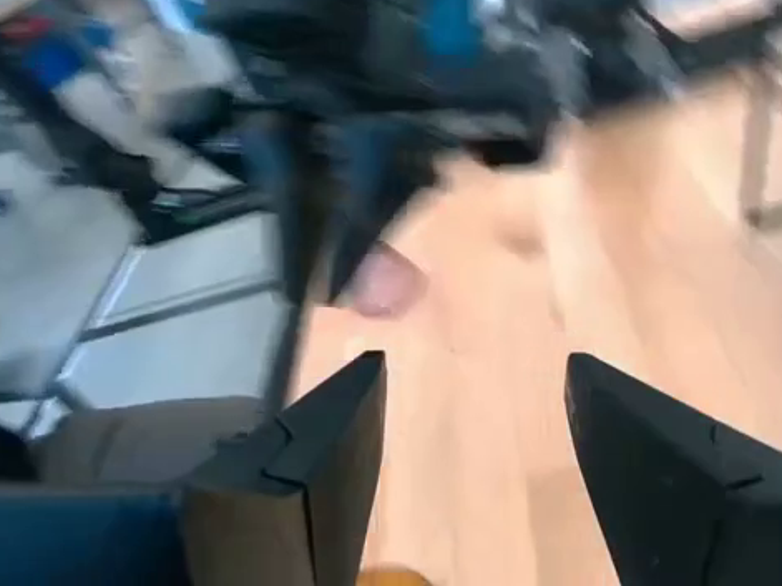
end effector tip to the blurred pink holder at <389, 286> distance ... 390 mm
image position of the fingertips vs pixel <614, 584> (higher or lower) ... higher
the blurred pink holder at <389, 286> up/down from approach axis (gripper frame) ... down by 119 mm
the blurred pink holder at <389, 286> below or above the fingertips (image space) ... above
